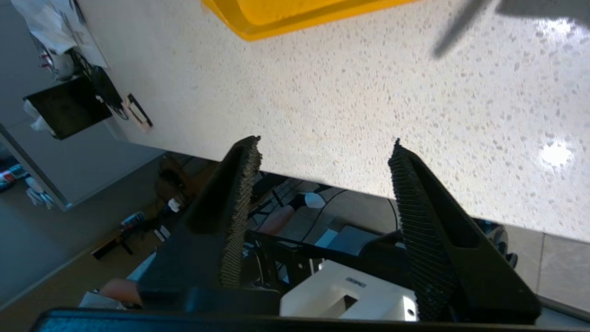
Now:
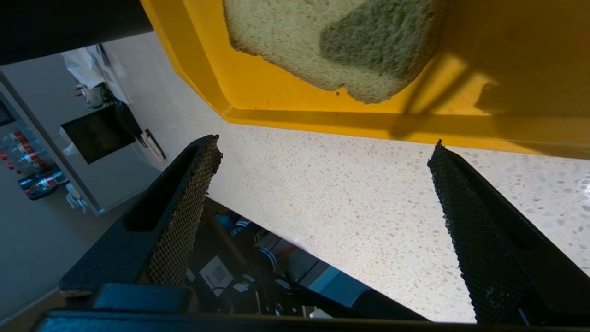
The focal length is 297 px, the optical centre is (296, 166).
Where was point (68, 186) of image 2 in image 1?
[28, 180]
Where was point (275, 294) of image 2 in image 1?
[277, 254]
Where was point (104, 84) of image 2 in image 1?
[75, 49]
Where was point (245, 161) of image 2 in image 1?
[260, 93]
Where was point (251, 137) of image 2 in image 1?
[272, 58]
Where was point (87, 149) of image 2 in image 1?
[58, 124]
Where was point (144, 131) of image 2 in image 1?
[125, 97]
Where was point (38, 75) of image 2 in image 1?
out of view
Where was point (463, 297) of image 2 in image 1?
[513, 169]
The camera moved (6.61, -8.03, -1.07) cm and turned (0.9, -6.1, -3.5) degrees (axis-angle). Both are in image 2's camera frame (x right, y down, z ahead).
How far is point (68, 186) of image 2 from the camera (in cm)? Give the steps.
In image 1: (28, 180)
Lens distortion: small
With the camera's turn undone = (28, 180) rotated by (-0.9, 6.1, 3.5) degrees = (80, 169)
Disparity in y = 169 − 186 = -17 px
Pixels from centre = 169 − 166 = 3 px
Depth = (focal length × move down − pixels from centre × move ahead) ÷ disparity = (297 × (-8.03) − 3 × (-1.07)) ÷ (-17) = (-2384.91 − (-3.21)) ÷ (-17) = -2381.7 ÷ (-17) = 140.1 cm
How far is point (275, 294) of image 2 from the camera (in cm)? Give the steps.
In image 1: (277, 254)
Lens distortion: small
With the camera's turn undone = (277, 254) rotated by (-0.9, 6.1, 3.5) degrees = (303, 259)
Disparity in y = 259 − 294 = -35 px
Pixels from centre = 259 − 166 = 93 px
Depth = (focal length × move down − pixels from centre × move ahead) ÷ disparity = (297 × (-8.03) − 93 × (-1.07)) ÷ (-35) = (-2384.91 − (-99.51)) ÷ (-35) = -2285.4 ÷ (-35) = 65.3 cm
